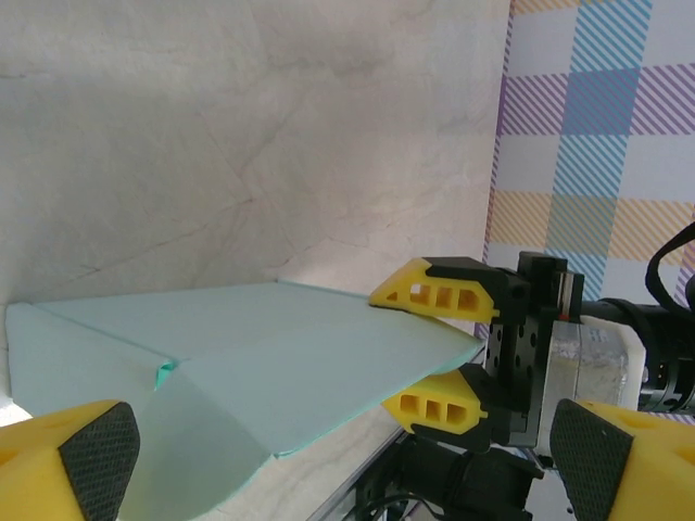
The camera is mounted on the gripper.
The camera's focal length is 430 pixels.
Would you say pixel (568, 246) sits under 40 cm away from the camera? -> nope
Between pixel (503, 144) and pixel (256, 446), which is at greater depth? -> pixel (503, 144)
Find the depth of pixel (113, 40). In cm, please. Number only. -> 17.9
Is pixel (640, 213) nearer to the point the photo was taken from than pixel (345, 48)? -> nope
